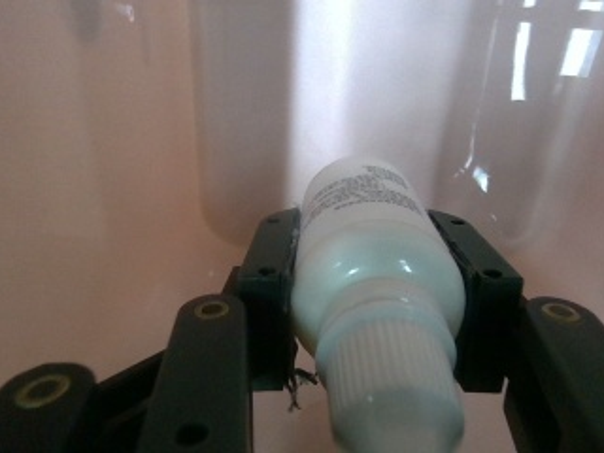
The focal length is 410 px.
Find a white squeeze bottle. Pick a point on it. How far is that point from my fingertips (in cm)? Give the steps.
Where the fingertips would meet: pixel (352, 250), depth ≈ 11.2 cm
White squeeze bottle: pixel (378, 287), depth ≈ 6.9 cm
Ahead = object depth - fingertip depth = 6.9 - 11.2 = -4.3 cm
Right of the fingertips ≈ 0.1 cm
Down from the fingertips ≈ 0.4 cm
Total distance = sqrt(ahead^2 + right^2 + down^2) = sqrt((-4.3)^2 + 0.1^2 + 0.4^2) = 4.3 cm
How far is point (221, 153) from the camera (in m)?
0.160
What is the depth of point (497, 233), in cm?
17.4
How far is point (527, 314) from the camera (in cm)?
7.0
